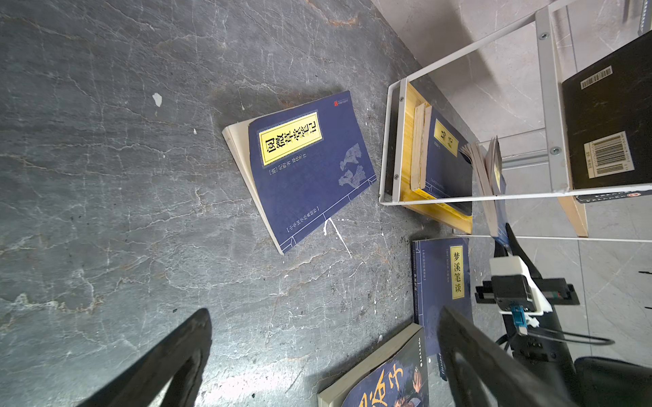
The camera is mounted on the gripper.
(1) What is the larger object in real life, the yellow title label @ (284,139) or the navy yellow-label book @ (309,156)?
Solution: The navy yellow-label book.
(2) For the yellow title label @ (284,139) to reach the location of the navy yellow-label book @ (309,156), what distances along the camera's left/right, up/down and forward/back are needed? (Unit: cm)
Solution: 2.4 centimetres to the right, 1.2 centimetres down and 3.1 centimetres forward.
